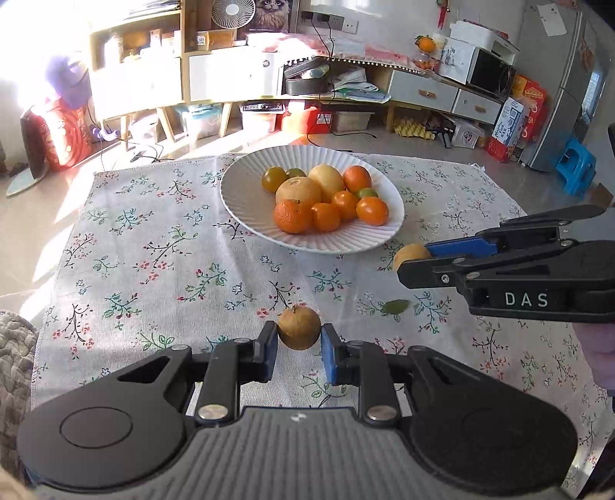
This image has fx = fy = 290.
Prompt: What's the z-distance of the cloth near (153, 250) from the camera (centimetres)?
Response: Approximately 27.5 centimetres.

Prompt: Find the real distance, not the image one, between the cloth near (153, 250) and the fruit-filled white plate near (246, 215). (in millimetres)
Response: My estimate is 107 millimetres.

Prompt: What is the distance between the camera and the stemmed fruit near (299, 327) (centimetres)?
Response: That's 14.6 centimetres.

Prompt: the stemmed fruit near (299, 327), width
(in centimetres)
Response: Roughly 2.4 centimetres.

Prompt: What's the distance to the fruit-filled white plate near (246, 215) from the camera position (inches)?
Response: I'd estimate 11.1 inches.

